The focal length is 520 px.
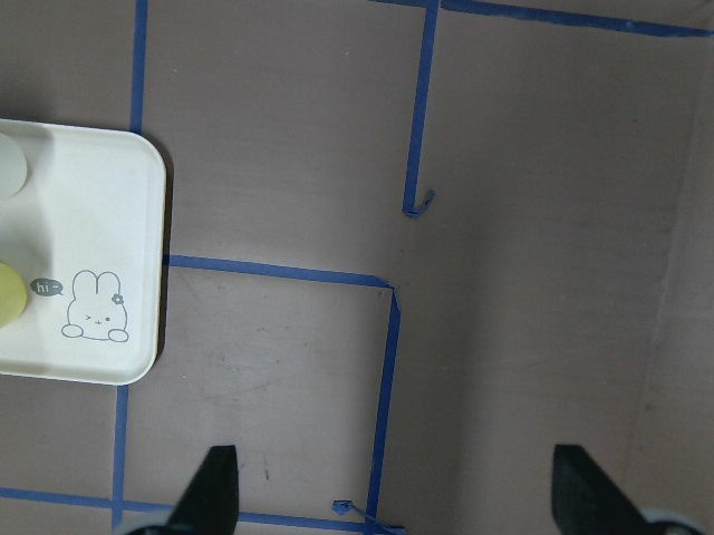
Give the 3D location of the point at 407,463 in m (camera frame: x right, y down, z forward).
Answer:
(0.045, 0.182, 0.487)

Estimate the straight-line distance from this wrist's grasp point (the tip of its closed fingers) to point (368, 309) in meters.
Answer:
0.307

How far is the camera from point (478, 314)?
1.536ft

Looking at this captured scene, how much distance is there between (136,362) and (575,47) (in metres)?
0.473

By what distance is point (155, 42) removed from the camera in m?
0.432

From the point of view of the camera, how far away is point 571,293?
46.6 cm

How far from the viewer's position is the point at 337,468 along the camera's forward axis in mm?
487

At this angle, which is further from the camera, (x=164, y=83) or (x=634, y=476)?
(x=634, y=476)

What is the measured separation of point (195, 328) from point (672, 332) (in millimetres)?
434

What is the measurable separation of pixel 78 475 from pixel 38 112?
0.332 m

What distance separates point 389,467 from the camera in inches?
19.20

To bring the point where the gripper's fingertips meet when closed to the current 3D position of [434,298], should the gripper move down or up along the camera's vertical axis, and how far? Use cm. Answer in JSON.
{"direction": "up", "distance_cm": 3.2}

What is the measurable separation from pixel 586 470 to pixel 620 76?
41.4 cm

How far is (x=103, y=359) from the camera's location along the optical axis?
470mm

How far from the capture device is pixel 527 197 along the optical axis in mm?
454

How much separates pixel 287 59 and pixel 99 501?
1.449 feet

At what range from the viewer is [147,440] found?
482 mm

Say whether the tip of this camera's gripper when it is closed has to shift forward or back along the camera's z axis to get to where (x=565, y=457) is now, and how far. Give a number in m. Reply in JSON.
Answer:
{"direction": "back", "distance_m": 0.023}

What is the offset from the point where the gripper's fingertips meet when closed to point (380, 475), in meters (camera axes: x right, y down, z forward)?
(0.008, 0.137, 0.328)

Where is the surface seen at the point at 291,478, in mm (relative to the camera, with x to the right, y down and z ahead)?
(-64, 197, 488)

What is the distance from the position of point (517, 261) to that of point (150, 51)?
36.3cm

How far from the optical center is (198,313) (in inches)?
18.32

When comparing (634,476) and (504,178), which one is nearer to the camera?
(504,178)

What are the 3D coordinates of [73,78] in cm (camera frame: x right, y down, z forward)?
(-24.2, -16.2, 43.6)
